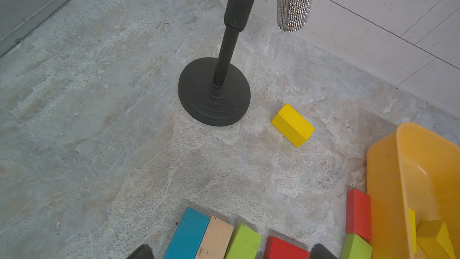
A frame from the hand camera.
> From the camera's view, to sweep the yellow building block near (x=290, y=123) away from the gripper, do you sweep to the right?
Yes.
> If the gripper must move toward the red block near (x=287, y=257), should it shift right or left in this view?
Right.
